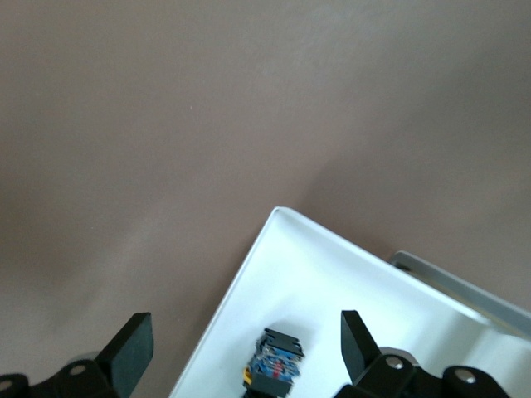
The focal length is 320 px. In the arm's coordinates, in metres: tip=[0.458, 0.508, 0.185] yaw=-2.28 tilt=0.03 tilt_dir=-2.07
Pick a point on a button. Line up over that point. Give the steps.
Button: at (273, 365)
Spot straight below the gripper: (249, 260)
Gap right in the image ~ 0.017 m
Gap up in the image ~ -0.080 m
Image right, in the arm's axes = (cos(yaw), sin(yaw)) = (cos(-2.28), sin(-2.28)) = (-0.651, -0.759)
Image up, in the arm's axes = (-sin(yaw), cos(yaw)) = (0.759, -0.651)
Move = gap right * image right + gap up * image up = 0.017 * (-0.651, -0.759) + (-0.080) * (0.759, -0.651) = (-0.072, 0.039) m
New position = tip + move = (0.458, 0.508) + (-0.072, 0.039) = (0.386, 0.547) m
Distance to move = sqrt((-0.072)**2 + 0.039**2) = 0.082 m
Lined up before moving (within 0.02 m)? 0.082 >= 0.02, so no
